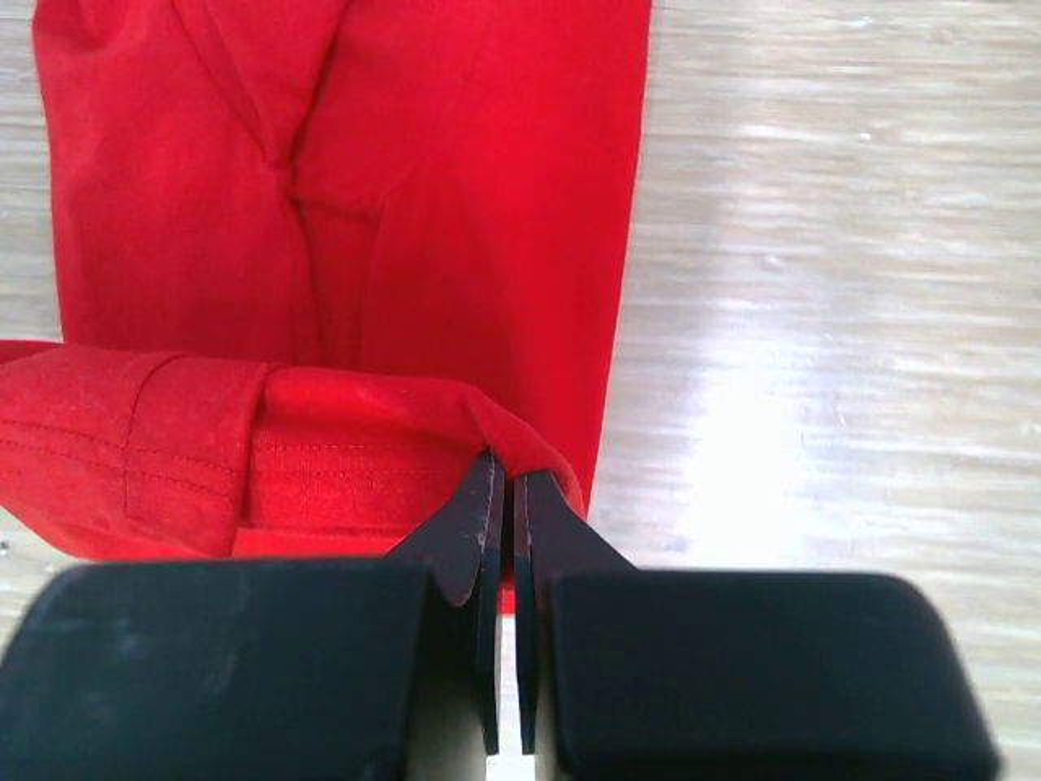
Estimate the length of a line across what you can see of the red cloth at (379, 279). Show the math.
Real span: about 23.8 cm
Edges: (59, 279), (620, 279)
Span in the image = 620 - 59 = 561 px
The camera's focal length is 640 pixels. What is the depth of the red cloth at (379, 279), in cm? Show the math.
Depth = focal length * real span / span in the image = 640 * 23.8 / 561 = 27.2 cm
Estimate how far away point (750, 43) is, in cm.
24.5
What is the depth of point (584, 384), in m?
0.26
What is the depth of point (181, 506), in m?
0.14
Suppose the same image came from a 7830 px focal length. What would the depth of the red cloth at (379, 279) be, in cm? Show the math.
Depth = focal length * real span / span in the image = 7830 * 23.8 / 561 = 332.2 cm
